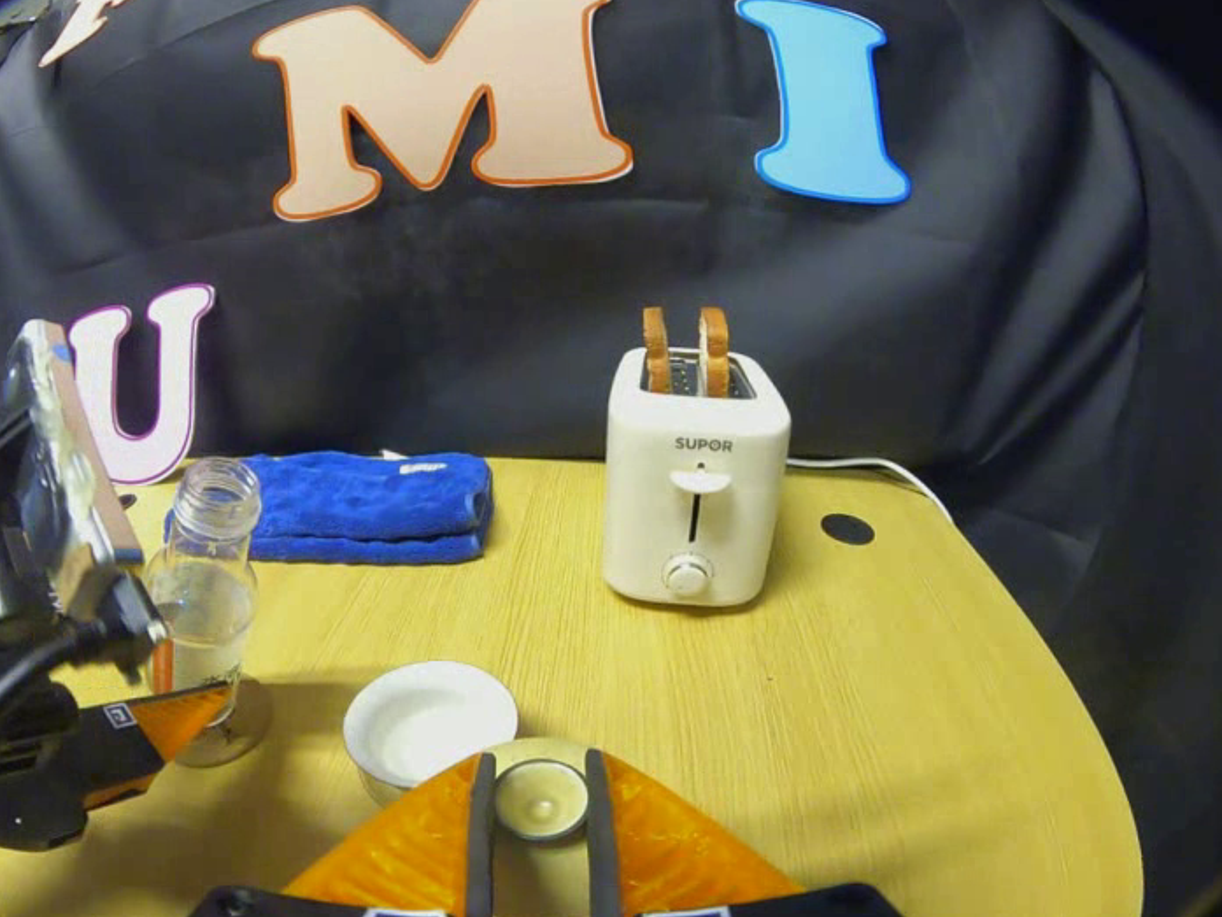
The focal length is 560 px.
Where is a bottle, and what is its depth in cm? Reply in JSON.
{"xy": [200, 579], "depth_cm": 23.4}
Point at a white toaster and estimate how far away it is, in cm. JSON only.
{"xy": [700, 447], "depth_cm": 34.2}
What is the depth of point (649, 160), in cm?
44.6
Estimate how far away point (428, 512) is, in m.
0.485
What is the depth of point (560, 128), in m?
0.433
